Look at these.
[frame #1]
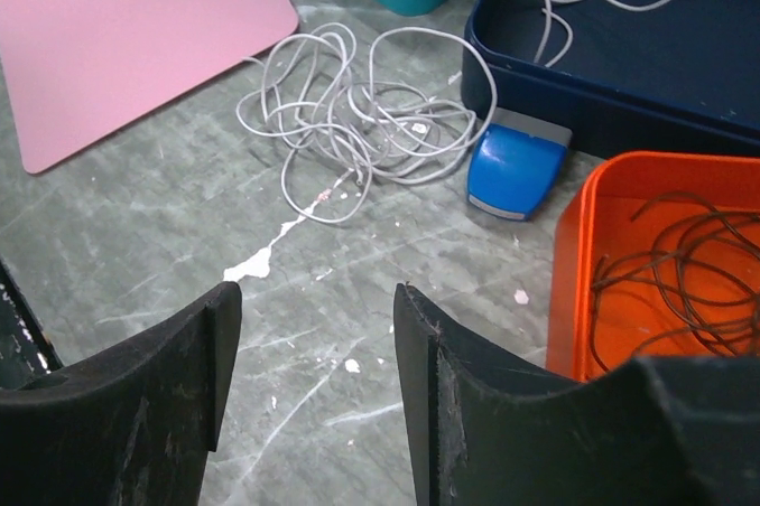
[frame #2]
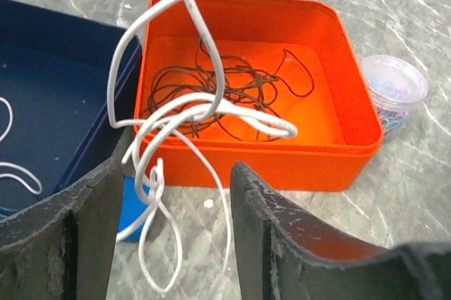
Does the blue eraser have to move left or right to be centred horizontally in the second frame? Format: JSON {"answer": "right"}
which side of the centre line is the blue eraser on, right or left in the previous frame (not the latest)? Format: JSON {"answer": "right"}
